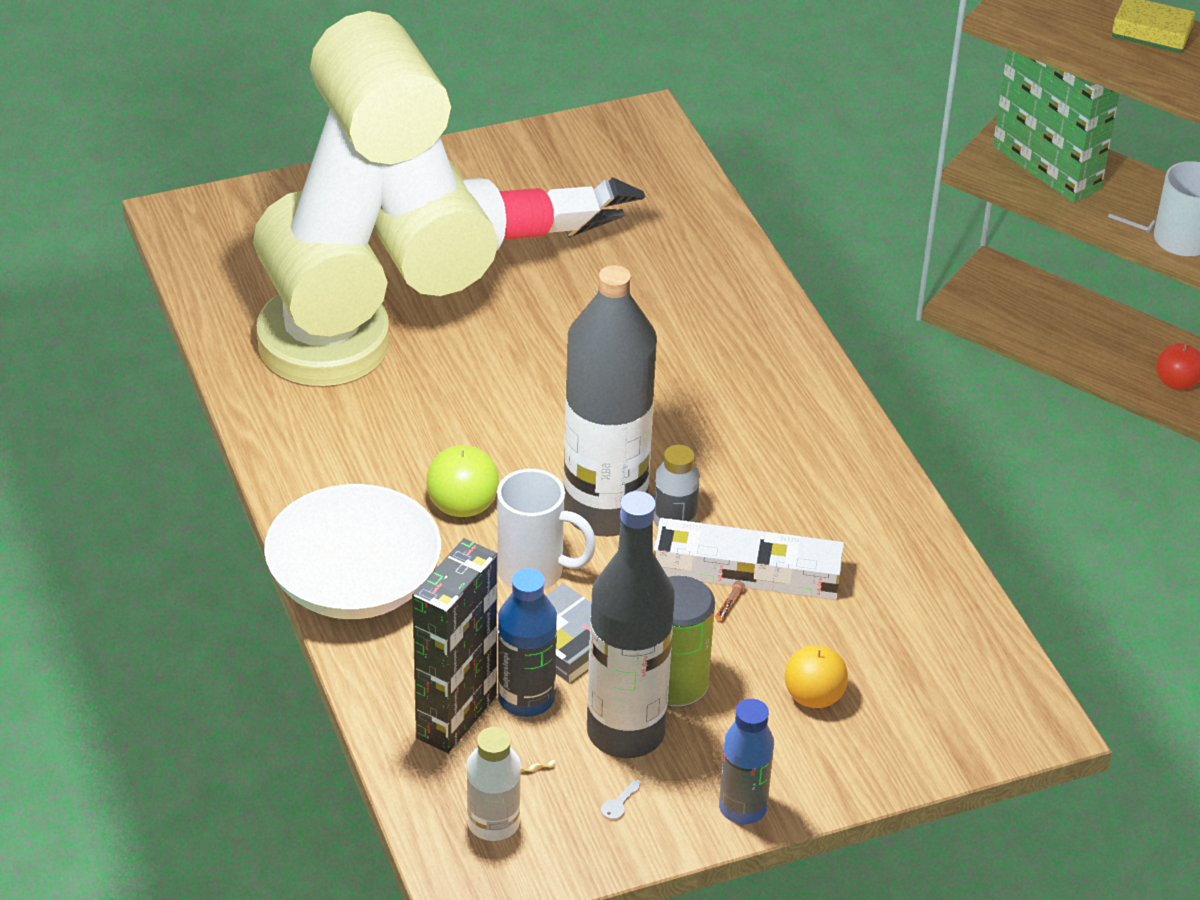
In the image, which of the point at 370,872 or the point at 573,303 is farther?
the point at 370,872

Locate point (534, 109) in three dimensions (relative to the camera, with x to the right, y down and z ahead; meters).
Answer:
(-0.108, -0.562, 4.625)

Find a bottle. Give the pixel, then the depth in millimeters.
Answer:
(677, 486), 2835 millimeters

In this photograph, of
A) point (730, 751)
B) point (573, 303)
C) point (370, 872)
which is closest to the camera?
point (730, 751)

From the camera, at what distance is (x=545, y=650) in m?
2.636

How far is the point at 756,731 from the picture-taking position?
8.287 feet

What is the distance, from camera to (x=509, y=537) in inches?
109.04

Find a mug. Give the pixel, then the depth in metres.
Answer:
(536, 527), 2.751 metres

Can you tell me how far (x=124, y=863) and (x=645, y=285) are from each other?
38.95 inches

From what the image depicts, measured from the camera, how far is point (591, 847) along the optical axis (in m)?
2.578

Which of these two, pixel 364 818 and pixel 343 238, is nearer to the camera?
pixel 343 238

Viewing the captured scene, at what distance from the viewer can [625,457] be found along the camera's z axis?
2.801m

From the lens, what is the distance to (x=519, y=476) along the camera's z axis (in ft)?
9.141

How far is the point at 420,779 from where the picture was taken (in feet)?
8.631

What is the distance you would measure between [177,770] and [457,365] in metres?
0.812

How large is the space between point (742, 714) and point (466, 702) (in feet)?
0.924

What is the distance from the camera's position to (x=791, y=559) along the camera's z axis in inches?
110.41

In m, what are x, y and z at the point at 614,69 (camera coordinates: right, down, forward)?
(0.024, -0.640, 4.714)

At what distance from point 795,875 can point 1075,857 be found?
0.355 metres
